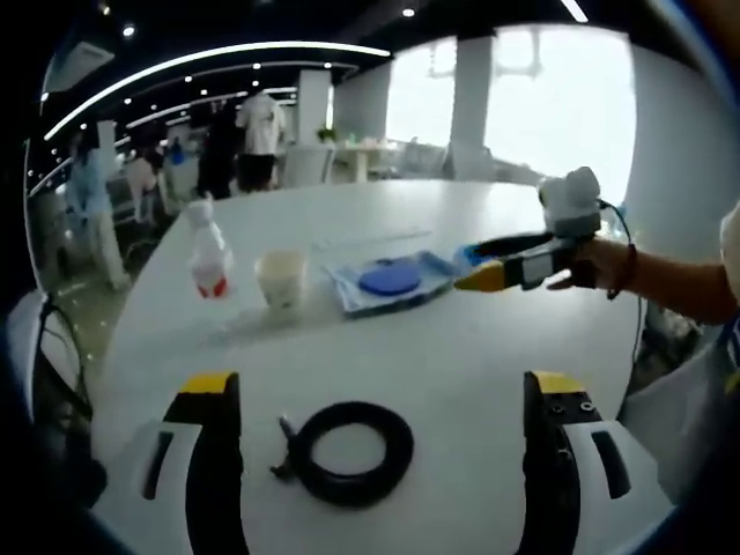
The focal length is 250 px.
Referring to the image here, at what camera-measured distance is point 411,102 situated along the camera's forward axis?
3341mm

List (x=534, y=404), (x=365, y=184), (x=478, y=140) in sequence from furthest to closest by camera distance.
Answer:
1. (x=478, y=140)
2. (x=365, y=184)
3. (x=534, y=404)

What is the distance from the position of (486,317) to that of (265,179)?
250.1 centimetres

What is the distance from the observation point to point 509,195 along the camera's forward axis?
119.4cm

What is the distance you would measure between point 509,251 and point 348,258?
29.7cm

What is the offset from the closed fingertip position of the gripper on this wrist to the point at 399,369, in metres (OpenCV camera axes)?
(0.025, 0.062, 0.141)

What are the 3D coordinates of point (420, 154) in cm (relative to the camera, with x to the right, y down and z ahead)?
(47.2, -137.1, 263.4)

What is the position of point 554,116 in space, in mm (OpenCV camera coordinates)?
(1669, -1482, 1544)

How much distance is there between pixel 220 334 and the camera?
10.88 inches

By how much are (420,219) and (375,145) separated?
2.912 m

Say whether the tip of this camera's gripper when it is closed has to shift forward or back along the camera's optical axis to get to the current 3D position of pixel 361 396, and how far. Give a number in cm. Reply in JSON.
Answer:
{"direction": "forward", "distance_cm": 10.8}

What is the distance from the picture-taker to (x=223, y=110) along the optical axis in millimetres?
1898

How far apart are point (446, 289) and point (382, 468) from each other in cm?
30.3

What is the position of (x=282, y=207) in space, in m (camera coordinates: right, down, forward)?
(-0.314, -0.205, 0.730)

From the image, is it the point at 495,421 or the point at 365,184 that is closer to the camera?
the point at 495,421

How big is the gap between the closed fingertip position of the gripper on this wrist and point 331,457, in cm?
13.1

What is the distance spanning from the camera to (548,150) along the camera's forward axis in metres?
1.747

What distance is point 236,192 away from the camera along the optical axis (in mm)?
2067

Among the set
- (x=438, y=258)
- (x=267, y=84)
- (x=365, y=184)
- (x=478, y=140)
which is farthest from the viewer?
(x=267, y=84)

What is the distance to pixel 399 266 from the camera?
437mm

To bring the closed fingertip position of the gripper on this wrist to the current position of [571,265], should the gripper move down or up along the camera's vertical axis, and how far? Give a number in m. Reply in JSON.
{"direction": "up", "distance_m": 0.057}

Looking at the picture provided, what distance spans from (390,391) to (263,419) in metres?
0.138

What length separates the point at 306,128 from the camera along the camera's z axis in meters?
4.609

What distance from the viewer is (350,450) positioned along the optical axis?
178 millimetres

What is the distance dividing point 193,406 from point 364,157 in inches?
148.72

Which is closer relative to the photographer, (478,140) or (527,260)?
(527,260)
